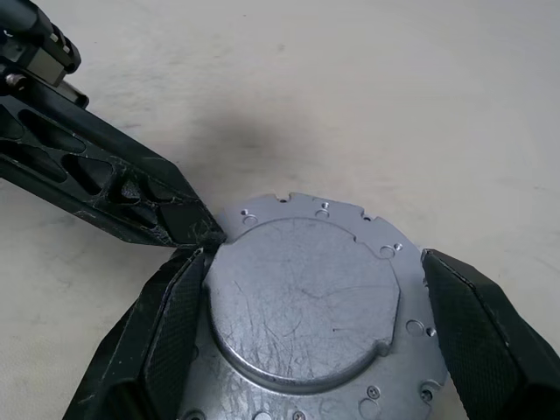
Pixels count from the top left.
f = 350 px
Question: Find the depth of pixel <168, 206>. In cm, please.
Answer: 10.4

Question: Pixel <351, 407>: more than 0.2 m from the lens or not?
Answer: No

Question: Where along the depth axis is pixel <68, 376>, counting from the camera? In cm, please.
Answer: 10.5

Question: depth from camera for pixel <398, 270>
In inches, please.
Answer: 4.0

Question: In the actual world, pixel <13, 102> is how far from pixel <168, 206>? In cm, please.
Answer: 4.7

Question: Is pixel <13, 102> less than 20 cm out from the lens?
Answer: Yes

